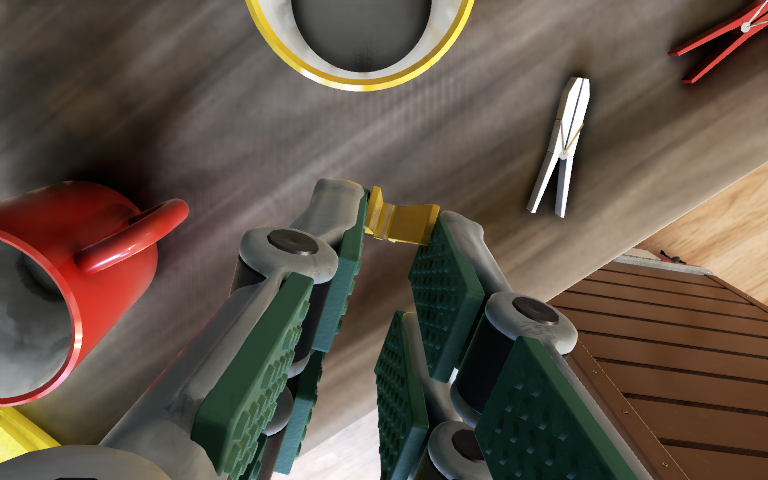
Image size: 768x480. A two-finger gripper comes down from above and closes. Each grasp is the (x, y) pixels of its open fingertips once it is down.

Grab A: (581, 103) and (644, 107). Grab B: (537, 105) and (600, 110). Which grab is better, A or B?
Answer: B

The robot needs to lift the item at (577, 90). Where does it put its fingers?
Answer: [[527, 141], [589, 152]]

